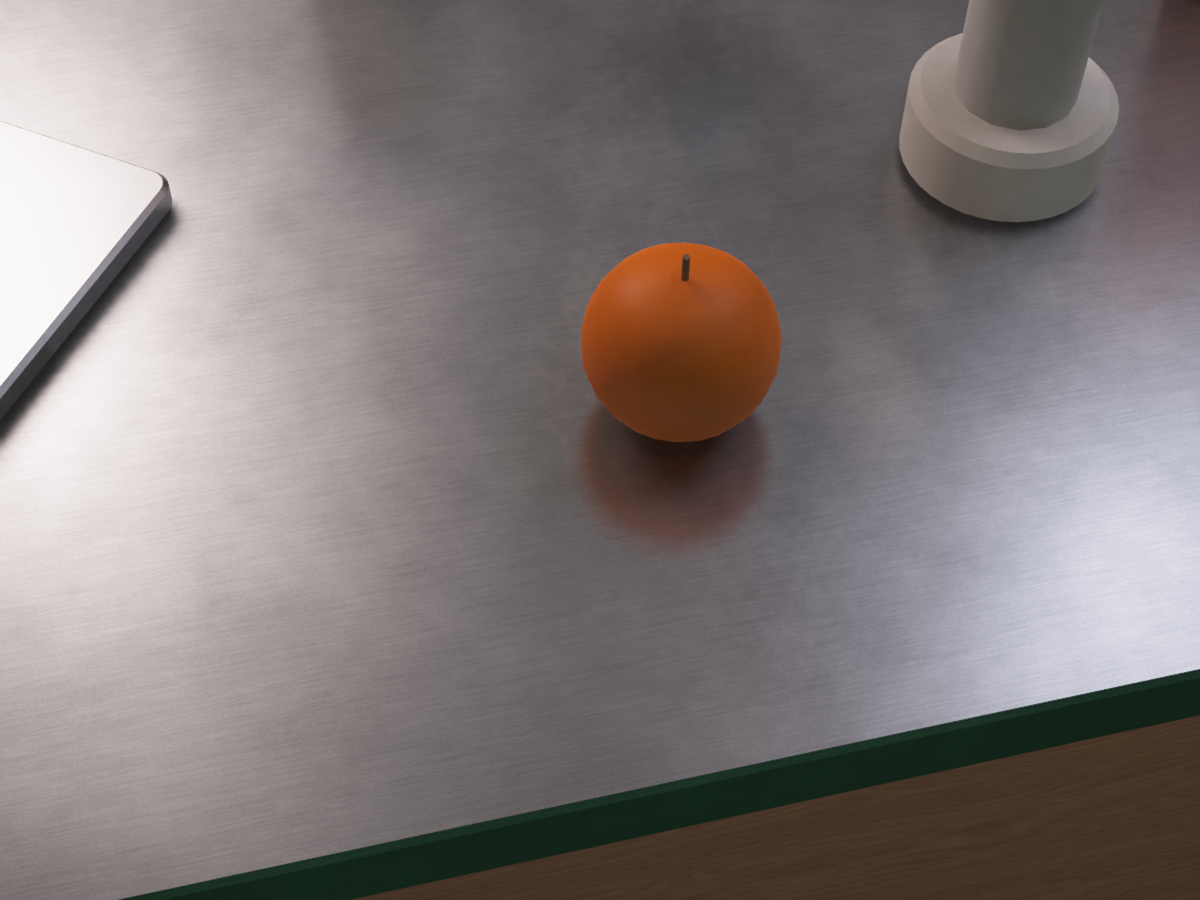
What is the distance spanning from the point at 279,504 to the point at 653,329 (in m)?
0.139

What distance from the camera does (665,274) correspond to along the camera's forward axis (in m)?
0.632

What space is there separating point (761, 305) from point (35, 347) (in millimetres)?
252

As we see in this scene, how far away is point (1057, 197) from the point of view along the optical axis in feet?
2.374

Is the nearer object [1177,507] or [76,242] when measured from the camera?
[1177,507]

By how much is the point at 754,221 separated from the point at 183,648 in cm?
26.9

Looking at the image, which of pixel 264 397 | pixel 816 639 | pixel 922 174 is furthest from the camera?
pixel 922 174

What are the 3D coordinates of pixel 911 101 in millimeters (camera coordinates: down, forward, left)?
(-131, 730, -117)

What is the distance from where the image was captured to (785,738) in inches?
23.50

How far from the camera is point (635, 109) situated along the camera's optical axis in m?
0.772

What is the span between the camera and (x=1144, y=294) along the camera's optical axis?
2.339ft

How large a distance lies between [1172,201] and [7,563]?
0.445m

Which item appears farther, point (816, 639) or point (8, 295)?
point (8, 295)

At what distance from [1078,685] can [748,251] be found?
0.687ft

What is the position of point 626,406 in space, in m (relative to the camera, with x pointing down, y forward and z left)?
(-0.014, 0.638, -0.009)

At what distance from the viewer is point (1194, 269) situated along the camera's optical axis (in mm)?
721

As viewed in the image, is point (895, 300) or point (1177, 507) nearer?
point (1177, 507)

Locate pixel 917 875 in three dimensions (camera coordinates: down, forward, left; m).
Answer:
(0.323, 1.479, -0.241)

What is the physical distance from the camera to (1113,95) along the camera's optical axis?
730mm

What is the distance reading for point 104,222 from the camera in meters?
0.714

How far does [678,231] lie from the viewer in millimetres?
730

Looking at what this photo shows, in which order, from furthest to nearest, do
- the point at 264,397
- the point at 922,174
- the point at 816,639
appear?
the point at 922,174 > the point at 264,397 > the point at 816,639

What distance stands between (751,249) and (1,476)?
0.280 m
